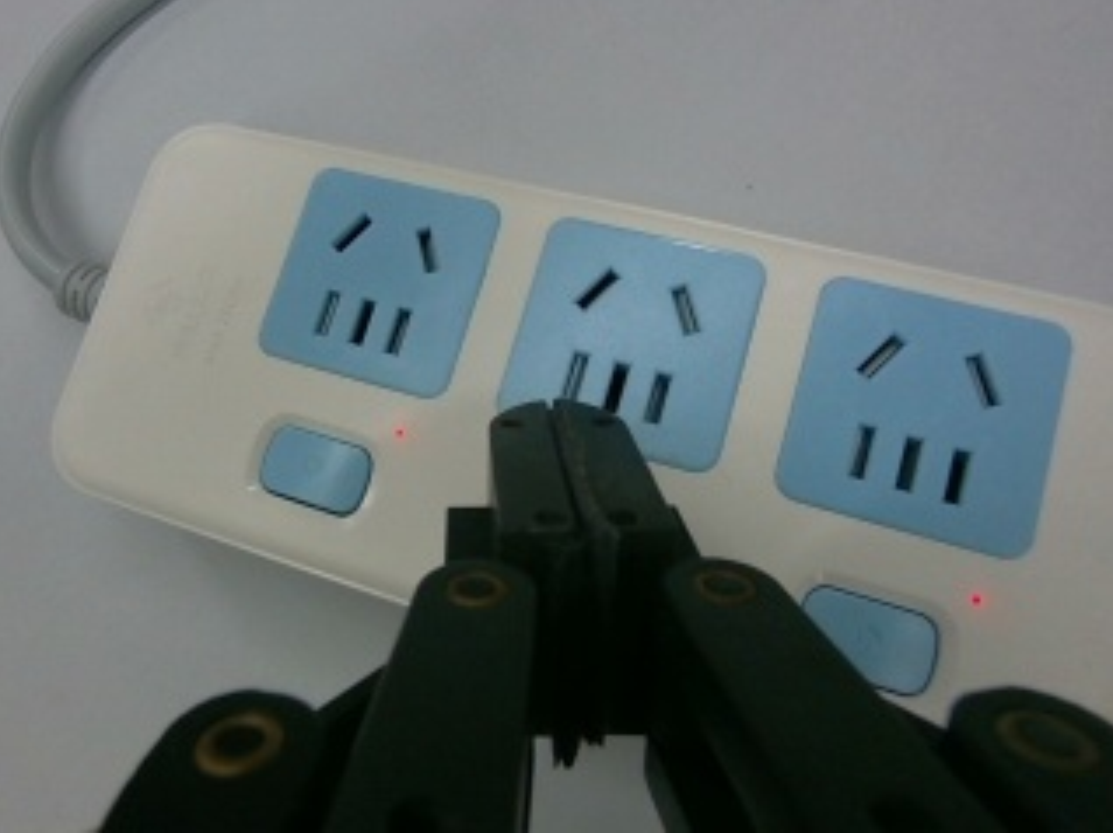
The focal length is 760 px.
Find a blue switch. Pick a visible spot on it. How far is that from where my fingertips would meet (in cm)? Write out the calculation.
Where the fingertips would meet: at (554, 464), depth ≈ 11.4 cm
Blue switch: at (316, 467), depth ≈ 12.1 cm
Ahead = object depth - fingertip depth = 12.1 - 11.4 = 0.7 cm
Right of the fingertips ≈ -3.7 cm
Down from the fingertips ≈ 0.1 cm
Distance = sqrt(ahead^2 + right^2 + down^2) = sqrt(0.7^2 + (-3.7)^2 + 0.1^2) = 3.8 cm
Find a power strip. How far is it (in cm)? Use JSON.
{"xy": [904, 449], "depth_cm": 10.6}
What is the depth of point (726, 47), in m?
0.156
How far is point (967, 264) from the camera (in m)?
0.140
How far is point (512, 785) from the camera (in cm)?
4.9
